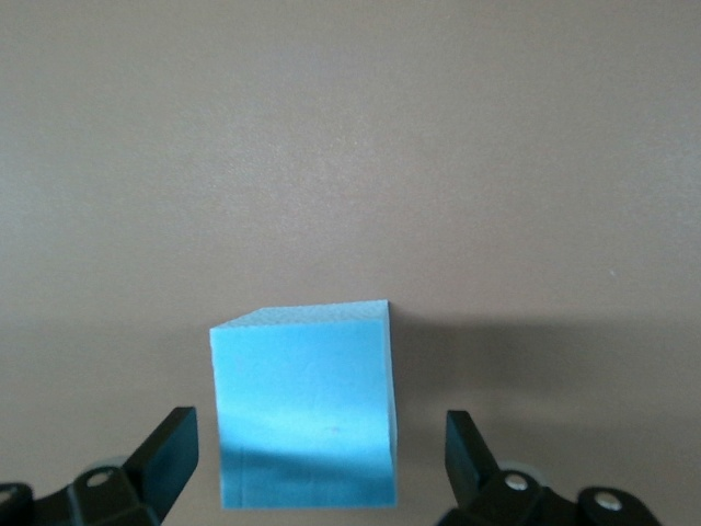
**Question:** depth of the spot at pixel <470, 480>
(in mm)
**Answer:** ~118 millimeters

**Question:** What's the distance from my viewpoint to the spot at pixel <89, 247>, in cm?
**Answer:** ~20.7 centimeters

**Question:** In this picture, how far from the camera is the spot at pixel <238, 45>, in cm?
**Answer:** ~19.9 centimeters

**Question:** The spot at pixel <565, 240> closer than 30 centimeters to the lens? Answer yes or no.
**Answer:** Yes

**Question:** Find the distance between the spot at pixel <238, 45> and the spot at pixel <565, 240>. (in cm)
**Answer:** ~17.5 centimeters

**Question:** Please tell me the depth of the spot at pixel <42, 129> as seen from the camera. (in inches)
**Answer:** ~8.2 inches

